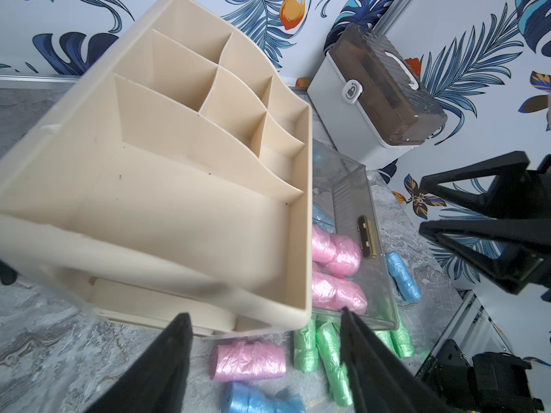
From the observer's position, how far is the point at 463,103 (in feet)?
1.966

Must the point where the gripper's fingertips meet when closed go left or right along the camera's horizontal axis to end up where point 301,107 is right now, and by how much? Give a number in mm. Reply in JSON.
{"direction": "right", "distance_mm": 30}

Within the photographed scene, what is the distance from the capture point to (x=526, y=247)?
0.608 feet

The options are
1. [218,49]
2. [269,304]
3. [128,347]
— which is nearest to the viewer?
[269,304]

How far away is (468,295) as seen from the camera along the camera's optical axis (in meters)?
0.671

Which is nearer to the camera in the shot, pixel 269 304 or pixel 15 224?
pixel 15 224

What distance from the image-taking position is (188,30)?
0.611ft

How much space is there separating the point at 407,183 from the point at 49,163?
0.844 m

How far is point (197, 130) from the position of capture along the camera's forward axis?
0.475ft

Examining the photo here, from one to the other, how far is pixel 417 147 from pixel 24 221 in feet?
2.736

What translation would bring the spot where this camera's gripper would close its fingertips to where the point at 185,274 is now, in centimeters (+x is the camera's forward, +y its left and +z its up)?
(0.1, 3.5, 1.9)

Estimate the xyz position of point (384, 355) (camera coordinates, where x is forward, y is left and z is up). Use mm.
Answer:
(75, -34, -44)

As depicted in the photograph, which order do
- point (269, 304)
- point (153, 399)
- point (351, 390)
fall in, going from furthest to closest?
point (269, 304) > point (351, 390) > point (153, 399)

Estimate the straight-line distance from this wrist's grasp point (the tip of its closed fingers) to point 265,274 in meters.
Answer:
0.073

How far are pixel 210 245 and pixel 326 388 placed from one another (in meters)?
0.362

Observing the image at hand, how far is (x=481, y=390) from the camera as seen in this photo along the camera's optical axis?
1.337ft

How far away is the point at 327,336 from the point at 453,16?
2.494ft

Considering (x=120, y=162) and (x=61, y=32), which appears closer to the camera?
(x=120, y=162)

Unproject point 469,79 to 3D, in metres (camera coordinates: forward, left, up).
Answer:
(0.579, -0.485, 0.298)

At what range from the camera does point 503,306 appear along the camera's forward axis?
25.39 inches

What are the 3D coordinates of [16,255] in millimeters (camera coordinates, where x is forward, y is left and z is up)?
(80, 92, -16)

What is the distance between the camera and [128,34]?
0.437ft

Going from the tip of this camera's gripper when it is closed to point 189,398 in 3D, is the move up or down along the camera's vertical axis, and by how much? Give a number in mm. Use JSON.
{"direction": "down", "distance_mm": 184}

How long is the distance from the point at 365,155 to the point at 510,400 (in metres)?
0.480

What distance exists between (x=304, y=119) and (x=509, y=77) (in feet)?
1.994

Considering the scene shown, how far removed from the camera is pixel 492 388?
39.5 centimetres

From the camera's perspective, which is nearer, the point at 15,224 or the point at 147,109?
the point at 15,224
